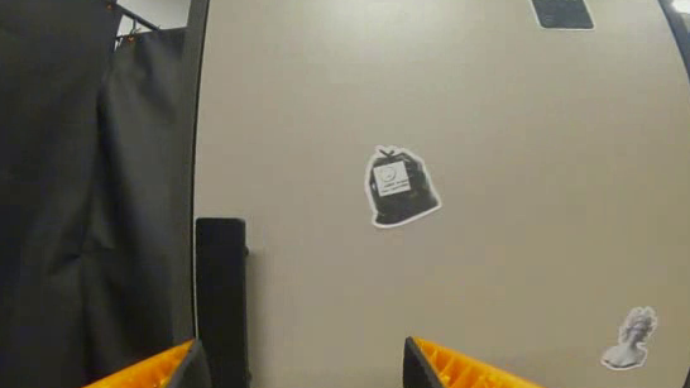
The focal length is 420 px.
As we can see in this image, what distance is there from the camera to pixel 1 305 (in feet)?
2.36

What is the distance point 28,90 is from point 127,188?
47.0 cm

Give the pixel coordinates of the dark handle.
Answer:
(224, 316)

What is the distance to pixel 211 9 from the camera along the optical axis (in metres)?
0.29

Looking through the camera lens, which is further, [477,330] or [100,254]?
[100,254]

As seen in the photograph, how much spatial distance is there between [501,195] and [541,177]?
0.03 m

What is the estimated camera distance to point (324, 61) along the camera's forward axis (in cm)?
27.5

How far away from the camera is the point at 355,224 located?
0.847ft

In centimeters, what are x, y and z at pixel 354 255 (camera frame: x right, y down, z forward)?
(0.7, 4.5, 25.7)

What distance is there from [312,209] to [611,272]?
20.9 cm

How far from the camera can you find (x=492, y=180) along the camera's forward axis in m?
0.24

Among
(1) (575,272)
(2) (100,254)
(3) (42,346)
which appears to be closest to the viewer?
(1) (575,272)

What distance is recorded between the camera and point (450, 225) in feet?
0.81

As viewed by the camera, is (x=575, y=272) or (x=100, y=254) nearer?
(x=575, y=272)

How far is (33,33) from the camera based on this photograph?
0.87 metres

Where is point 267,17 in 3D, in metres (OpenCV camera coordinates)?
(-0.059, -0.157, 0.285)

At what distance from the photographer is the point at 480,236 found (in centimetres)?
24.4

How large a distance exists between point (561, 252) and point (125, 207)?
117.3 cm
